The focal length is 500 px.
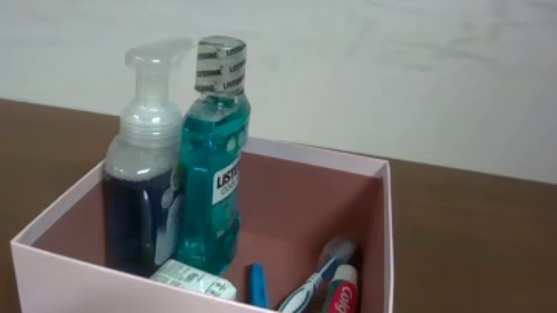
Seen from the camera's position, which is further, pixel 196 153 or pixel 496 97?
pixel 496 97

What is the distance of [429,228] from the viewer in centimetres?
49.2

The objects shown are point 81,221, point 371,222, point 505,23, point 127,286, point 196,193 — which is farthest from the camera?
point 505,23

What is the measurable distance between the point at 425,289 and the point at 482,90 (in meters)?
0.275

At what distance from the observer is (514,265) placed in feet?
1.493

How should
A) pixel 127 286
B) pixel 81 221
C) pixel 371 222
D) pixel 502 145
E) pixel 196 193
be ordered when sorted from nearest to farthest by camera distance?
pixel 127 286, pixel 81 221, pixel 196 193, pixel 371 222, pixel 502 145

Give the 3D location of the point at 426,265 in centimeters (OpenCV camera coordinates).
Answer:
(12.3, 9.3, 43.9)

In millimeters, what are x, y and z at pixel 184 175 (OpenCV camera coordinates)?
(-63, 12, 330)

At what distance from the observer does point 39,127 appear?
1.920ft

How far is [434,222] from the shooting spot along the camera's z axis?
50.5 cm

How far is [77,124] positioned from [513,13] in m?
0.504

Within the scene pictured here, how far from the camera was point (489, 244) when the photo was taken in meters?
0.484

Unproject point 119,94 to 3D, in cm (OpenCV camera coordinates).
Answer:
(-20.9, -8.1, 64.1)

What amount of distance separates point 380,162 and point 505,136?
0.285 meters

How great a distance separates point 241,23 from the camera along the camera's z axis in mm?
590

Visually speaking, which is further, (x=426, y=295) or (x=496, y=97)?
(x=496, y=97)

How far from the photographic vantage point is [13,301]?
32.7cm

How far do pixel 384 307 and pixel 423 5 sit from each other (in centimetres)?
40.6

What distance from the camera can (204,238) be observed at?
0.351 metres

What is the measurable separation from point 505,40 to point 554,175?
172 millimetres

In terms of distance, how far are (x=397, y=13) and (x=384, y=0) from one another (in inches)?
0.75

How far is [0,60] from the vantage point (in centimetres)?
63.7

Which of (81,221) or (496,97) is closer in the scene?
(81,221)
